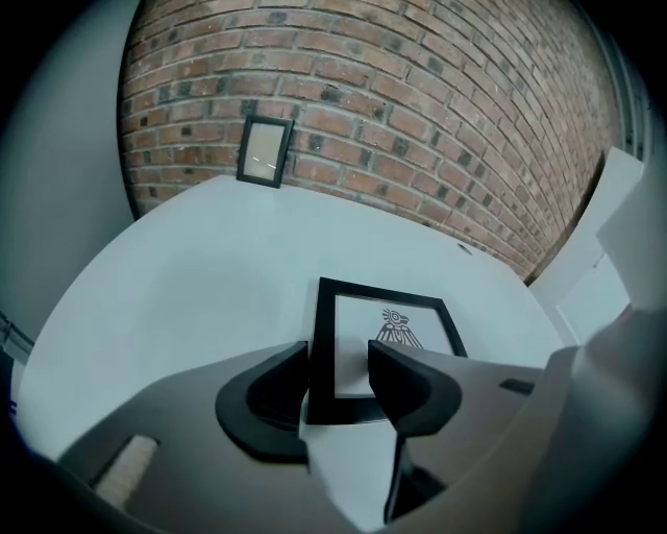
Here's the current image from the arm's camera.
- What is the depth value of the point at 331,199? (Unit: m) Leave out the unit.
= 0.370
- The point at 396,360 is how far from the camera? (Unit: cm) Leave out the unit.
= 8.0
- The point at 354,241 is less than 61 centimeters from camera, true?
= yes
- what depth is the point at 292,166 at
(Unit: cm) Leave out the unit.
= 34.3
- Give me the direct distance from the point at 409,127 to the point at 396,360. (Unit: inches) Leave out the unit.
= 17.9
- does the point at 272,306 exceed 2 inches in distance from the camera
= yes
